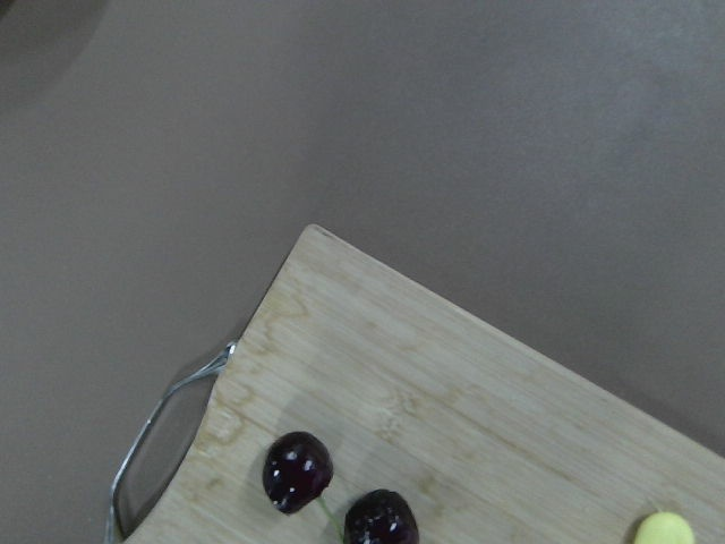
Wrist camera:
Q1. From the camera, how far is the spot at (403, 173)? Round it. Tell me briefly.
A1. The spot at (403, 173) appears at a camera distance of 9 inches.

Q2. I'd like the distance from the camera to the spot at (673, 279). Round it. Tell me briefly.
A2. In this image, the depth of the spot at (673, 279) is roughly 9 inches.

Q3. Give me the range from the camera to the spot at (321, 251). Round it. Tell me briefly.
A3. The range from the camera to the spot at (321, 251) is 9 inches.

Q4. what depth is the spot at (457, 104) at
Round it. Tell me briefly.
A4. The distance from the camera to the spot at (457, 104) is 10 inches.

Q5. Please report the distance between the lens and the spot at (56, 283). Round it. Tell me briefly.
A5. Seen from the camera, the spot at (56, 283) lies at a depth of 10 inches.

